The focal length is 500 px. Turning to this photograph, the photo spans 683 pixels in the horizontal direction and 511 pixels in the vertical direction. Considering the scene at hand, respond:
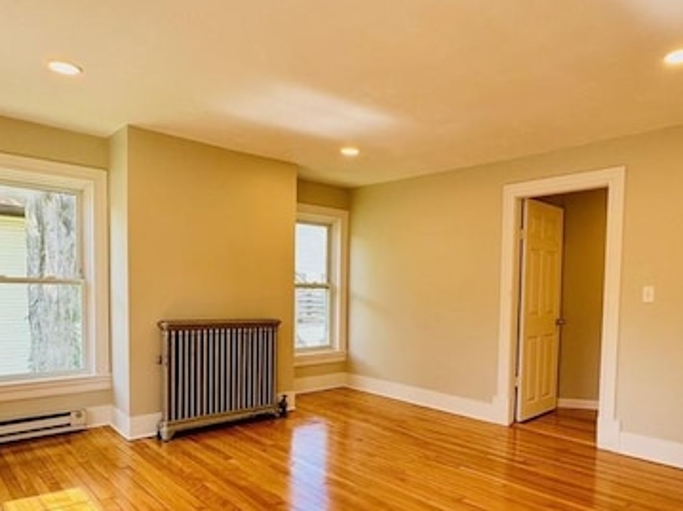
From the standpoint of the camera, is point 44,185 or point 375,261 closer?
point 44,185

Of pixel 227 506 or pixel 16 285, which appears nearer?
pixel 227 506

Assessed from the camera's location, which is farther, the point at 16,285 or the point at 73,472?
the point at 16,285

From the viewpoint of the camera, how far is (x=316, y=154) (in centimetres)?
459

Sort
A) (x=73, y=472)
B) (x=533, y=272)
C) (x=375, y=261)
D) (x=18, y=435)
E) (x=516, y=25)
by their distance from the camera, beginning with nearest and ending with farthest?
(x=516, y=25) < (x=73, y=472) < (x=18, y=435) < (x=533, y=272) < (x=375, y=261)

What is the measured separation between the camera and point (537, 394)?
185 inches

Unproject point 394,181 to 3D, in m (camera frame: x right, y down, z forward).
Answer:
(0.60, -0.75, 5.59)

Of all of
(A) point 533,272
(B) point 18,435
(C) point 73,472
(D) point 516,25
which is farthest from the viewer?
(A) point 533,272

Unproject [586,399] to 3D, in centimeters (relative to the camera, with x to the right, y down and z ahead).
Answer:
(260, 156, 504)

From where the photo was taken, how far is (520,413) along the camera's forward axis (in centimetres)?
445

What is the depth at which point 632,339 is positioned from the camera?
3.62 metres

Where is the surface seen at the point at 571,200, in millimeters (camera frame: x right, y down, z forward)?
(2447, -535, 5327)

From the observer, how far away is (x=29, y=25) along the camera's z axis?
2494mm

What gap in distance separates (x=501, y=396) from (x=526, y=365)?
1.26 ft

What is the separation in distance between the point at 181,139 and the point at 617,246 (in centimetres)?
349

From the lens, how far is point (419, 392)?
16.8 ft

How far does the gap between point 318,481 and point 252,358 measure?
162 centimetres

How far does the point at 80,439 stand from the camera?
3776 mm

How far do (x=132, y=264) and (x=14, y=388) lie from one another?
1243 millimetres

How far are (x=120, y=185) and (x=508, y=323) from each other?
3.42m

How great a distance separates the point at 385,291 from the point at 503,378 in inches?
66.7

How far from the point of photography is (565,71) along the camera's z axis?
8.98ft

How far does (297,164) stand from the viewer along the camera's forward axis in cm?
495
